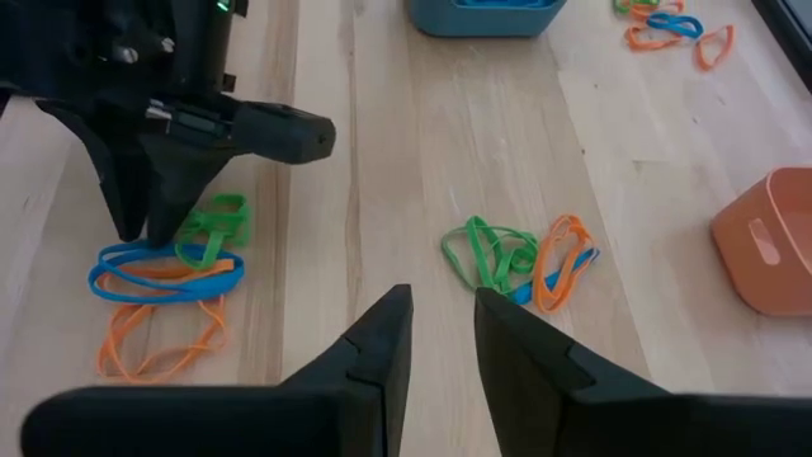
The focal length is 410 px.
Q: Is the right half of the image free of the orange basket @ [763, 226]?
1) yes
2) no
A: 2)
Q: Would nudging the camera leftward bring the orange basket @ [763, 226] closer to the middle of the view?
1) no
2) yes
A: 1)
